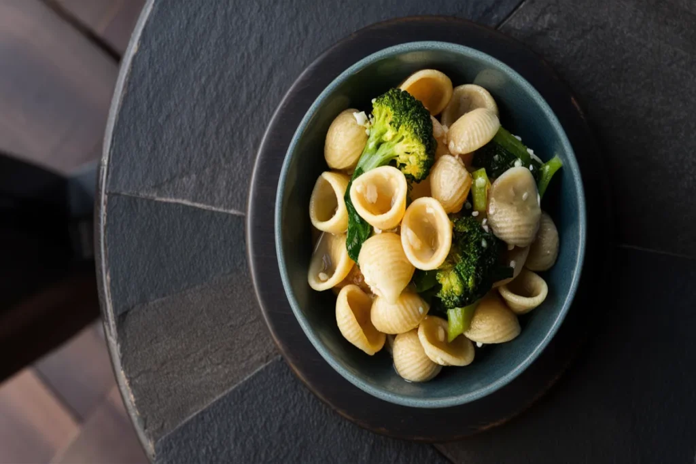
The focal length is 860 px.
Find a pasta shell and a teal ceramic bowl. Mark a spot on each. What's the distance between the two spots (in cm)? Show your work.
Pasta shell: at (514, 207), depth ≈ 39.0 cm
Teal ceramic bowl: at (556, 203), depth ≈ 41.6 cm
Gap in the image plane ≈ 2.5 cm
Depth gap = 41.6 - 39.0 = 2.6 cm
Total distance = sqrt(gap in the image plane^2 + depth gap^2) = sqrt(2.5^2 + 2.6^2) = 3.6 cm
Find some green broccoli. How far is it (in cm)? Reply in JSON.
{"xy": [388, 147], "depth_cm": 39.9}
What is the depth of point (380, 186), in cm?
40.0
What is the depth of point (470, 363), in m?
0.422
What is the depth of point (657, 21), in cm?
46.3
